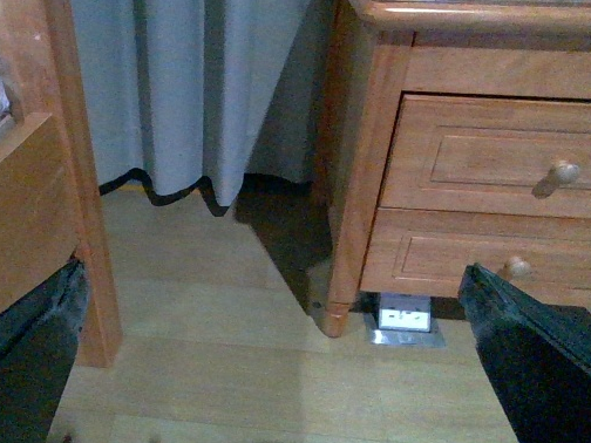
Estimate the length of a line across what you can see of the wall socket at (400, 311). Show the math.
Real size ≈ 8.0 cm
Opposite edges: (378, 310), (429, 314)
Size in pixels = sqrt((429 - 378)^2 + (314 - 310)^2) = 51 px
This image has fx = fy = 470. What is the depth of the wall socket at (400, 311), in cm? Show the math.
Depth = focal length * real size / size in pixels = 470 * 8.0 / 51 = 73.7 cm
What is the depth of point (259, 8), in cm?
80.5
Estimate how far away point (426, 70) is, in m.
0.47
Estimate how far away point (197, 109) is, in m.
0.89
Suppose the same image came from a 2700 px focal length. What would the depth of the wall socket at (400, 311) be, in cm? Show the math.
Depth = focal length * real size / size in pixels = 2700 * 8.0 / 51 = 423.5 cm
